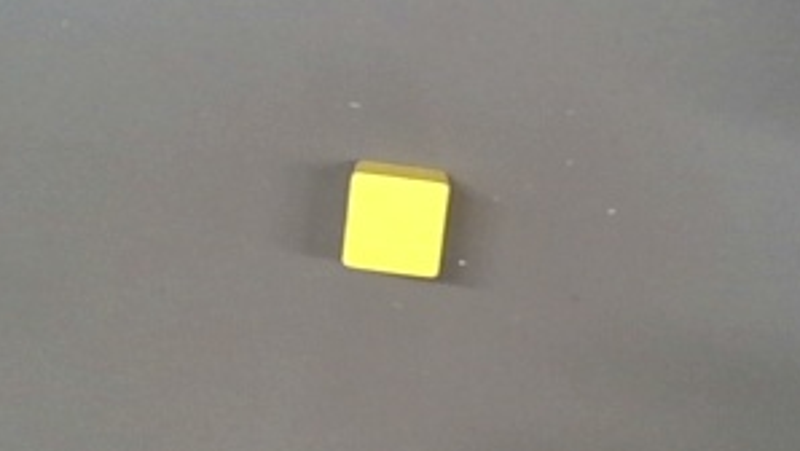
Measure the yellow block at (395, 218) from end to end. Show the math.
True size ~ 5.4 cm
Opposite edges: (389, 271), (402, 167)
Size in pixels = sqrt((402 - 389)**2 + (271 - 167)**2) = 105 px
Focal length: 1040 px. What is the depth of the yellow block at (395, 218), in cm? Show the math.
Distance from the camera = focal length * true size / size in pixels = 1040 * 5.4 / 105 = 53.5 cm
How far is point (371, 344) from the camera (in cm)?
59.2
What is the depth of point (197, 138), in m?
0.58
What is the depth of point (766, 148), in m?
0.56
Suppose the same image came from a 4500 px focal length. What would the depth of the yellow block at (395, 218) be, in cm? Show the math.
Distance from the camera = focal length * true size / size in pixels = 4500 * 5.4 / 105 = 231.4 cm
